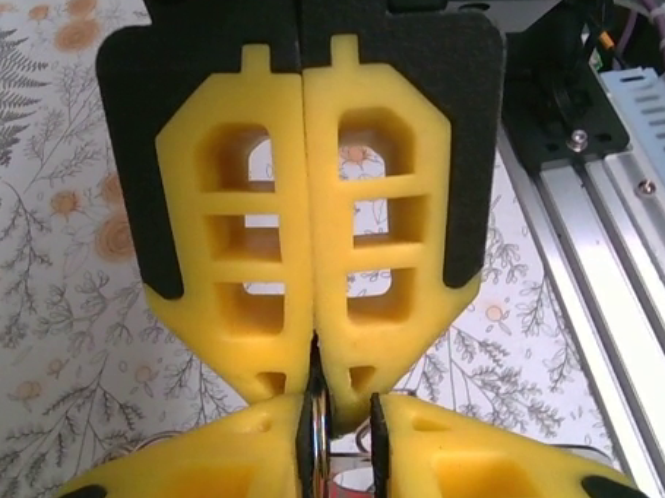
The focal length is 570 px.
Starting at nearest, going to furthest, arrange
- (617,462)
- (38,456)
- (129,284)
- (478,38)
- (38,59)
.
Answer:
1. (478,38)
2. (617,462)
3. (38,456)
4. (129,284)
5. (38,59)

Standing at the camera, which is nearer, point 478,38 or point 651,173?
point 478,38

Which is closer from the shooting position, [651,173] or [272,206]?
[272,206]

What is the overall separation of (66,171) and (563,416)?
35.8 centimetres

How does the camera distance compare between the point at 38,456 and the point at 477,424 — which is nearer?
the point at 477,424

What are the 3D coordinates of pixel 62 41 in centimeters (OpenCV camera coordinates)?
(-23.2, -17.8, 47.4)

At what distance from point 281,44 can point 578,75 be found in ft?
1.216

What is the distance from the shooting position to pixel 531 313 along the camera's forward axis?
32.4 centimetres

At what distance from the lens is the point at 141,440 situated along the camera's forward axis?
0.311 meters

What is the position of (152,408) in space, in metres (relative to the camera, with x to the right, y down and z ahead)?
(-0.099, 0.088, 0.319)

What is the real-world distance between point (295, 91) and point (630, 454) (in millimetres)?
288

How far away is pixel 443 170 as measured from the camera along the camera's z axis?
80 mm

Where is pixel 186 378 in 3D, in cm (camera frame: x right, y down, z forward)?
(-8.2, 7.3, 32.5)

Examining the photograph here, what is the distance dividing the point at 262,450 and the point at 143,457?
0.015 meters

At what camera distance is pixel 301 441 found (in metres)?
0.083

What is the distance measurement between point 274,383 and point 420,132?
0.048 m

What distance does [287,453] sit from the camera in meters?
0.073

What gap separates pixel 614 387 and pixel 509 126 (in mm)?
178

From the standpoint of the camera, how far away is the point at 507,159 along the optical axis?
37.7 cm

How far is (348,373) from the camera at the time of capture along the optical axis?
95 mm

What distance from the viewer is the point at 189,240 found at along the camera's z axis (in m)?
0.084

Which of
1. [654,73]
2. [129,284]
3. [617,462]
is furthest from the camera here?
[654,73]

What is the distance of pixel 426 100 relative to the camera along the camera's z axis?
76 mm
